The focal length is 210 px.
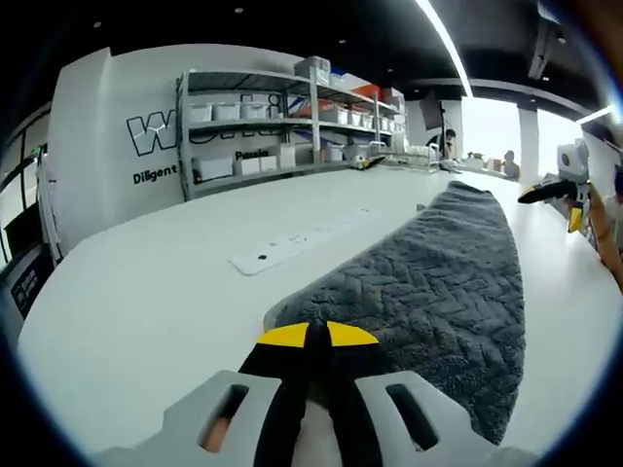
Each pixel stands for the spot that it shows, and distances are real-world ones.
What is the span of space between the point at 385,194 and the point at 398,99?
16.147ft

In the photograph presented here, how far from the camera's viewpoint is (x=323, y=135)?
10.464 ft

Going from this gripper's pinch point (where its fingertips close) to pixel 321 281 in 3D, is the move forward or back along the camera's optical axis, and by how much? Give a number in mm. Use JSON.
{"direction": "forward", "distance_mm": 52}

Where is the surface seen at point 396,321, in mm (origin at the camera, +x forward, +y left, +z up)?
(121, -54, -59)

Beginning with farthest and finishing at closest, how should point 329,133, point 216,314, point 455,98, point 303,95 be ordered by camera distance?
1. point 455,98
2. point 329,133
3. point 303,95
4. point 216,314

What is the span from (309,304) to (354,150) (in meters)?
3.500

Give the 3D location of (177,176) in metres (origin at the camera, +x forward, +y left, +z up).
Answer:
(1.851, 1.522, 0.619)

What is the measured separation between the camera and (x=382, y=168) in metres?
1.233

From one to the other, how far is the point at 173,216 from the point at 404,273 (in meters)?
0.564

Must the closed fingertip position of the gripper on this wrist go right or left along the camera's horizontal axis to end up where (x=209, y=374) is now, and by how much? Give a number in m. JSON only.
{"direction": "left", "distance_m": 0.062}

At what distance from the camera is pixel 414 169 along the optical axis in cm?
114.4

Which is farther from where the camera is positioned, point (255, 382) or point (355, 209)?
point (355, 209)

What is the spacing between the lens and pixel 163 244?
11.24 inches

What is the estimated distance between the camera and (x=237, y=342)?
11.9 centimetres

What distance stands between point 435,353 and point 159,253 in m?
0.356

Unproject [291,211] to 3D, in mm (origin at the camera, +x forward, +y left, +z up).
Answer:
(407, 47, 42)

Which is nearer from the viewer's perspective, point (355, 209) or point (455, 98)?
point (355, 209)

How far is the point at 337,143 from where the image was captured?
11.301 feet

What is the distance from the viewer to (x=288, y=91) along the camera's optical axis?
246.8 cm

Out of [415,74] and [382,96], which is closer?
[415,74]

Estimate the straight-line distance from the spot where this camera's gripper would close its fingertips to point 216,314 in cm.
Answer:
8.1

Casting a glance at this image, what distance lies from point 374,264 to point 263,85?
270.3 centimetres

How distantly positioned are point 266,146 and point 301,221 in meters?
2.569

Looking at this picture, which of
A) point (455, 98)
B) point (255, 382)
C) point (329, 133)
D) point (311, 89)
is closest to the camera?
point (255, 382)

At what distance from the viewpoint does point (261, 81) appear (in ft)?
6.136

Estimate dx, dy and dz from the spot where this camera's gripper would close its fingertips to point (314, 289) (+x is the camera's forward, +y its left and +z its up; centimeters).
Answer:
(3.9, -0.2, 0.4)

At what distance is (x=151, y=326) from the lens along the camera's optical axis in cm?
12.0
